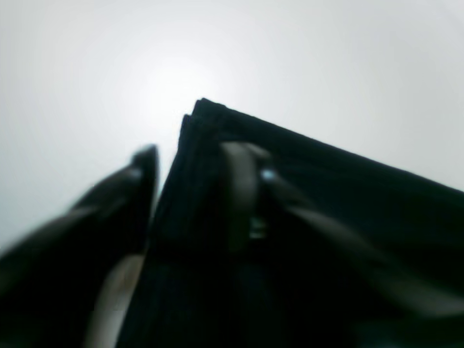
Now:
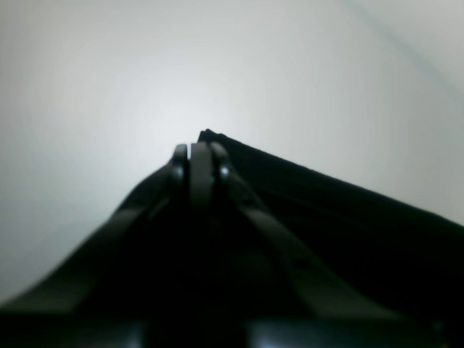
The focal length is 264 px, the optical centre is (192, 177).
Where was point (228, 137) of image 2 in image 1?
[229, 108]
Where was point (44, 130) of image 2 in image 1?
[19, 107]
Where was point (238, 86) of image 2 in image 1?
[237, 43]
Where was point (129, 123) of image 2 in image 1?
[114, 94]
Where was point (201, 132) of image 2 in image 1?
[196, 101]
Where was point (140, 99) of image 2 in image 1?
[125, 64]
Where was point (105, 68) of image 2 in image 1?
[81, 28]
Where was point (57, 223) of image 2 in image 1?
[43, 212]
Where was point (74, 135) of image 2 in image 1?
[53, 112]
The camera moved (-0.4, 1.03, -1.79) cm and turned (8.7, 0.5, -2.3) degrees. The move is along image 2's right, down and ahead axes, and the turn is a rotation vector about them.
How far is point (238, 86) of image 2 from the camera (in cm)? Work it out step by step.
In image 1: (237, 43)
Lens distortion: small
With the camera's turn undone = (237, 43) rotated by (-8.7, -0.5, 2.3) degrees = (236, 92)
Shift in y = 92 − 86 = 6 px, too small to triangulate
Depth ≈ 21.0 cm
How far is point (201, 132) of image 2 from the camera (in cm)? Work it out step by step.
In image 1: (196, 101)
Lens distortion: small
With the camera's turn undone = (196, 101) rotated by (-8.7, -0.5, 2.3) degrees = (196, 143)
Shift in y = 143 − 132 = 11 px
Pixels from centre = 143 − 177 = -34 px
Depth = (focal length × move down − pixels from centre × move ahead) ÷ shift = (264 × 1.03 − (-34) × (-1.79)) ÷ 11 = (271.92 − 60.86) ÷ 11 = 211.06 ÷ 11 = 19.2 cm
